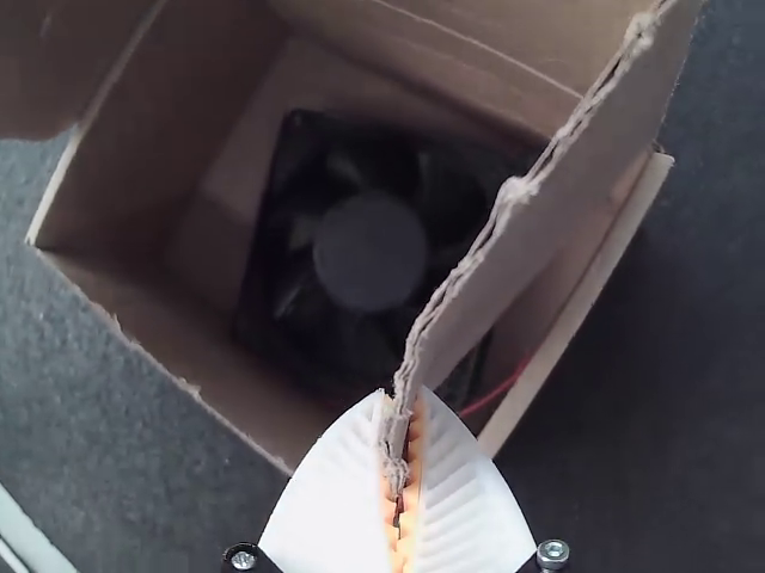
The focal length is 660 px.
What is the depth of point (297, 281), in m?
0.242
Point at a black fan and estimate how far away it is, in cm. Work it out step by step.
Pixel: (359, 257)
Opposite edges: (343, 406), (408, 132)
Size in the image = √((408 - 343)² + (406 - 132)²) = 282 px
Real size ≈ 10.5 cm
Depth = focal length × real size / size in the image = 660 × 10.5 / 282 = 24.6 cm
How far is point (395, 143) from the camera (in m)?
0.234
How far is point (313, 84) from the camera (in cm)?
27.0
